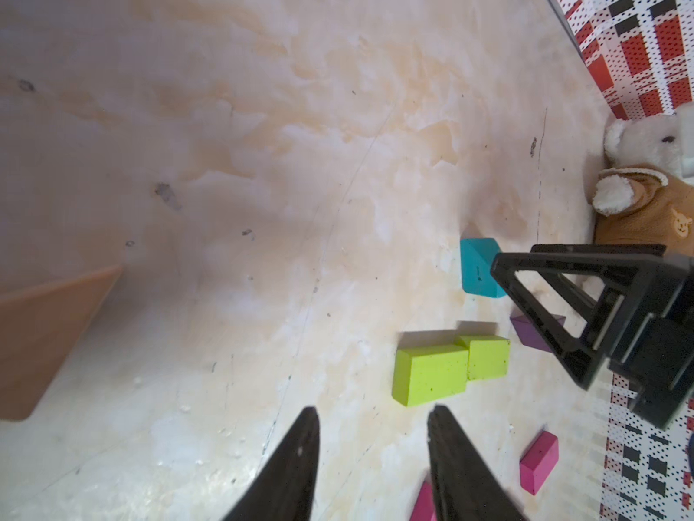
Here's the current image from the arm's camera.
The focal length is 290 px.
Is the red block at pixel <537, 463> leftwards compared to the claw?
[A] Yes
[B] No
B
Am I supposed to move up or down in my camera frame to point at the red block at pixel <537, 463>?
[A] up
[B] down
B
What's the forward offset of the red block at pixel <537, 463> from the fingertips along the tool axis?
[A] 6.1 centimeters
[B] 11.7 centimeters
B
